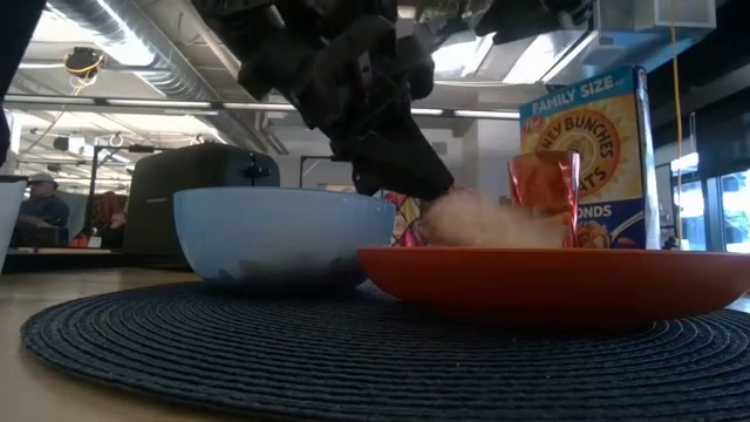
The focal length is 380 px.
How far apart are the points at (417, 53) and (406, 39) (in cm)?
1.8
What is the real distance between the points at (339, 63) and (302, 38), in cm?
13.1
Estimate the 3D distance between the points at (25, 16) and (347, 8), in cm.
34.1
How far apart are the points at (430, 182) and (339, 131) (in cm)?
8.5
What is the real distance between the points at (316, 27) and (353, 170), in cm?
12.8
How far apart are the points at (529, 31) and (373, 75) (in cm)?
24.4
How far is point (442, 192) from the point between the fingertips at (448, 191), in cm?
1.1
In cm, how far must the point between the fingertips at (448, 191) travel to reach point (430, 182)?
2.0
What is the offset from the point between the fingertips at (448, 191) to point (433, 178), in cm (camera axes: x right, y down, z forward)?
-1.3, -0.8, -1.3
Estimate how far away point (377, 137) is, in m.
0.273
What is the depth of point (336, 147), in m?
0.320
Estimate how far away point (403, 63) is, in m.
0.306
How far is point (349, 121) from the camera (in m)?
0.285
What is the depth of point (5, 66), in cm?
38.7
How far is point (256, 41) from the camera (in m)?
0.348
